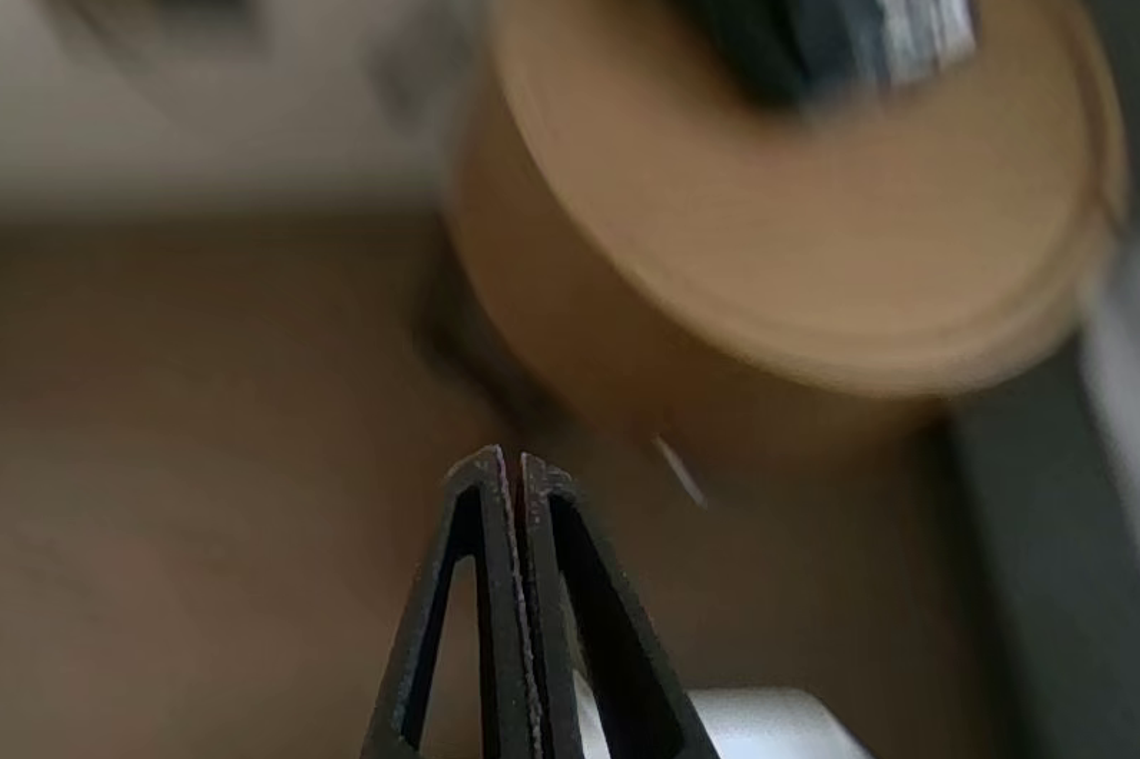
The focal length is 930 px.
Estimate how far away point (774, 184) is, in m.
0.540
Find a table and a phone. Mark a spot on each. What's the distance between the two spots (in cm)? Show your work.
Table: at (805, 257), depth ≈ 52.9 cm
Phone: at (827, 36), depth ≈ 50.4 cm
Gap across the image ≈ 11.5 cm
Depth gap = 52.9 - 50.4 = 2.5 cm
Distance = √(gap across the image² + depth gap²) = √(11.5² + 2.5²) = 11.8 cm
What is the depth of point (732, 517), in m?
1.215
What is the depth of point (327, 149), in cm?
107.0
